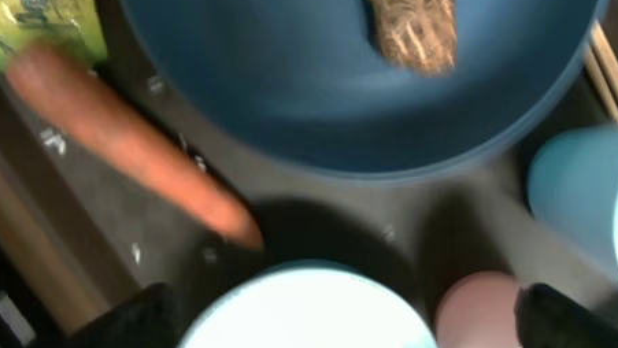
(1) Tell me how far into the scene pixel (603, 96) sits, measured from the camera. Roughly is fine. Say it as you would aloud.
Solution: twenty-two centimetres
(2) Tell me how far into the scene pixel (6, 52) sits, measured from the camera. Roughly is fine. Say it as you would aloud.
Solution: twenty-one centimetres
(3) Tell me how far into the scene pixel (440, 334) sits, measured from the camera. Roughly is fine. Say it as you would aloud.
Solution: twenty-two centimetres
(4) Tell me how far into the scene pixel (562, 334) sits, measured from the camera. Roughly is fine. Say it as you would aloud.
Solution: eight centimetres
